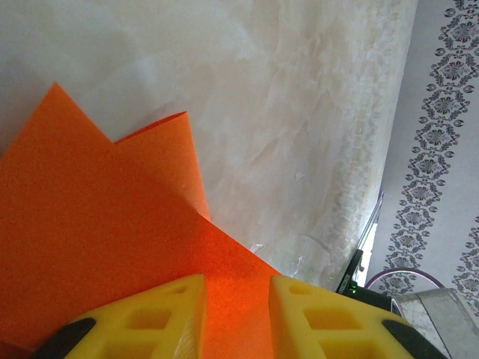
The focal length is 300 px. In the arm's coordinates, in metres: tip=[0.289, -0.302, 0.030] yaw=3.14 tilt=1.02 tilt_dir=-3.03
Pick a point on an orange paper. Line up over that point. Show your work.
Orange paper: pixel (95, 233)
Where the gripper would land: (218, 281)
Offset right in the picture ≈ -0.034 m
Offset up in the picture ≈ 0.033 m
Picture right, in the arm's axes = (cos(yaw), sin(yaw)) = (cos(3.14), sin(3.14)) = (-1.000, 0.002)
Picture up, in the arm's axes = (-sin(yaw), cos(yaw)) = (-0.002, -1.000)
Move = offset right · picture right + offset up · picture up = -0.034 · (-1.000, 0.002) + 0.033 · (-0.002, -1.000) = (0.034, -0.033) m
New position = tip + move = (0.289, -0.302) + (0.034, -0.033) = (0.323, -0.335) m
Length of the move = √(0.034² + (-0.033)²) = 0.047 m
Already lined up (within 0.02 m)? 0.047 ≥ 0.02, so no
